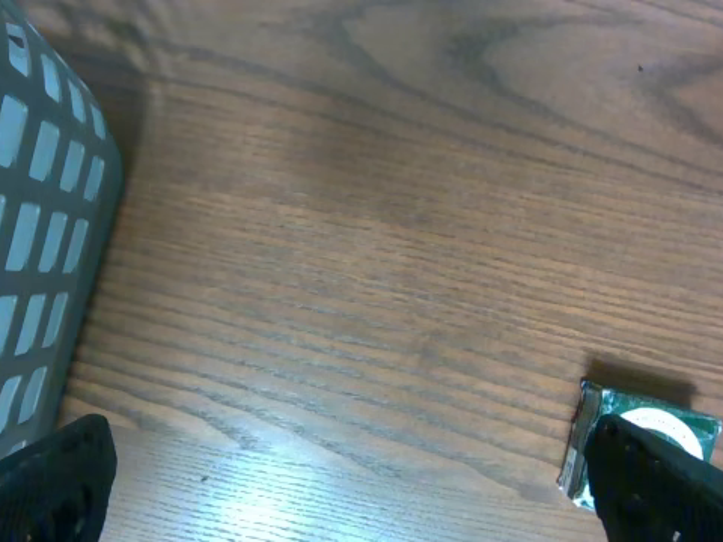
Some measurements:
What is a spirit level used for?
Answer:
It is used to check whether a surface is perfectly horizontal or vertical.
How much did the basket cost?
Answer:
Can't tell from the photo.
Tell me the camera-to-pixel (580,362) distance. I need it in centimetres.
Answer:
28.0 centimeters.
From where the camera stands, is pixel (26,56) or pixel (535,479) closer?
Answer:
Pixel (26,56).
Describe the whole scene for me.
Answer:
A camera looks down at a brown wooden surface with a visible grain. Part of a slotted grey-green basket is on the left, and a small shiny green packet with a white round mark lies at the lower right. Two black gripper fingertips show in the bottom corners.
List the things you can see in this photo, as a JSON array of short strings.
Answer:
["wooden surface", "grey-green plastic basket with slots", "small shiny green packet", "two black gripper fingertips"]
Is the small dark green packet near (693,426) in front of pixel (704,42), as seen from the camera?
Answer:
Yes.
